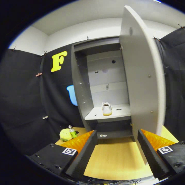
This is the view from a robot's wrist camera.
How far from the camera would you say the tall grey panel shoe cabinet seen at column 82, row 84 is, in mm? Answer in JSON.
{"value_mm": 663}

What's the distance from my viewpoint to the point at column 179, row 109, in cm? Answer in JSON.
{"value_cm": 58.7}

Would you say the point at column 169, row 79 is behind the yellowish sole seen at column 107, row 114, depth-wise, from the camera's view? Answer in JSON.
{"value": true}

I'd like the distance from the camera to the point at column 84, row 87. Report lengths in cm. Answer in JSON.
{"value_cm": 68.8}

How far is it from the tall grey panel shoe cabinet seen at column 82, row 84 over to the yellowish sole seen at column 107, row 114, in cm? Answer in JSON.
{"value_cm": 32.1}

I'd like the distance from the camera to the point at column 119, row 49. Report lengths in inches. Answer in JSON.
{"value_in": 27.2}

